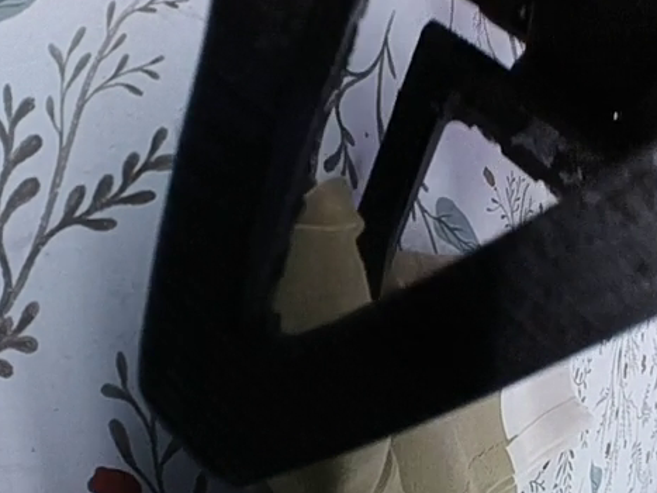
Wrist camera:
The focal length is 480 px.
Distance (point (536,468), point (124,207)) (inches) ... 7
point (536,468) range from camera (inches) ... 7
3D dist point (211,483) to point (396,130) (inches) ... 3
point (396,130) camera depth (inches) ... 4
